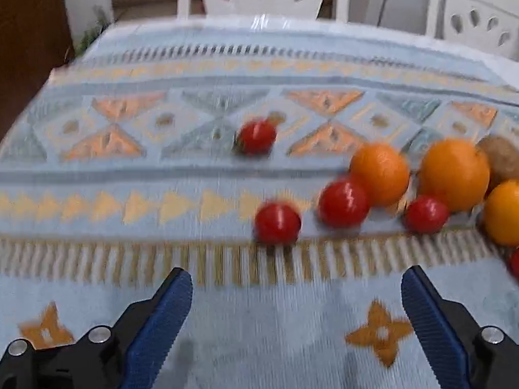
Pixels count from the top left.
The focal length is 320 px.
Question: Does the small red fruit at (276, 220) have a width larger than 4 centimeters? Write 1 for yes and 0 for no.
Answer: 0

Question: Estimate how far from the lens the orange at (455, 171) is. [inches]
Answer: 8.2 inches

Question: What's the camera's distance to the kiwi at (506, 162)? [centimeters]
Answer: 22.8 centimeters

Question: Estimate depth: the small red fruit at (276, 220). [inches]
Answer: 7.3 inches

